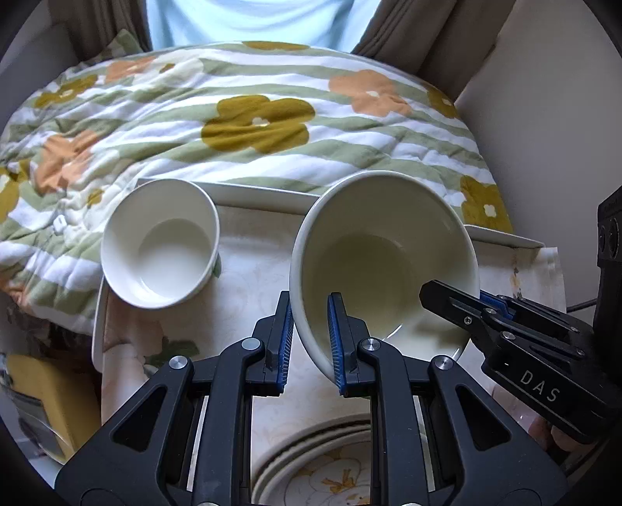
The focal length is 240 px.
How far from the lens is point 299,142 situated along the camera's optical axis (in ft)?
1.74

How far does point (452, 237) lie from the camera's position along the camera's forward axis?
5.14 inches

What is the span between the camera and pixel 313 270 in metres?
0.14

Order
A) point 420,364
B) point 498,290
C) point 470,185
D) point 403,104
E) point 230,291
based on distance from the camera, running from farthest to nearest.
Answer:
point 403,104 > point 470,185 > point 498,290 > point 230,291 > point 420,364

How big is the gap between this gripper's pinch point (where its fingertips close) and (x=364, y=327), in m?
0.05

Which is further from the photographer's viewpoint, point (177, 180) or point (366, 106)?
point (366, 106)

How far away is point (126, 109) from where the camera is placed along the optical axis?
474 millimetres

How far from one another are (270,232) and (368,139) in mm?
470

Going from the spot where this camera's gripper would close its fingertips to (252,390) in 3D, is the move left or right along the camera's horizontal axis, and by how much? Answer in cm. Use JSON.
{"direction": "left", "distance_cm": 1.9}

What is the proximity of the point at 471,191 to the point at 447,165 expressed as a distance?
0.11m

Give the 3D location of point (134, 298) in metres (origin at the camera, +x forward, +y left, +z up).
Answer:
(0.145, 0.138, -0.047)

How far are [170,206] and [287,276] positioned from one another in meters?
0.13

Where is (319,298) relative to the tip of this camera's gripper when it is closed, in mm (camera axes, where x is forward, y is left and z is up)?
(11, -5, -2)

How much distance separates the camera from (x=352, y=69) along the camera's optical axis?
2.312 ft

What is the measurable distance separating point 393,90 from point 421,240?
82.3 centimetres

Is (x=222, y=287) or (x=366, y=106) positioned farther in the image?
(x=366, y=106)

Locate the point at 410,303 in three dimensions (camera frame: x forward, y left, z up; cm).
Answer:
(15.2, -6.9, -4.5)

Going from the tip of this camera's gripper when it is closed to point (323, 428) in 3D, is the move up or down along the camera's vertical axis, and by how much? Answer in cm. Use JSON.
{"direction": "down", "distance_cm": 11.4}

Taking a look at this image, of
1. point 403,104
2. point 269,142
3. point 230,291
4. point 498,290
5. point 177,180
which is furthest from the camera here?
point 403,104

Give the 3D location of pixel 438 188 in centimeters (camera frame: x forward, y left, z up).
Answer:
(58.3, -34.7, 13.6)

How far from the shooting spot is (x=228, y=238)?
8.90 inches

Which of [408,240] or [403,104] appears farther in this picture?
[403,104]

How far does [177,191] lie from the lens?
0.19 metres

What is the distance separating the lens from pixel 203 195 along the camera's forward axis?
18.4 centimetres

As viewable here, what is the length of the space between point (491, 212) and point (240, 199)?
72.2 cm

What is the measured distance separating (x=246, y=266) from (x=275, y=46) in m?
0.89

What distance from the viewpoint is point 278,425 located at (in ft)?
0.54
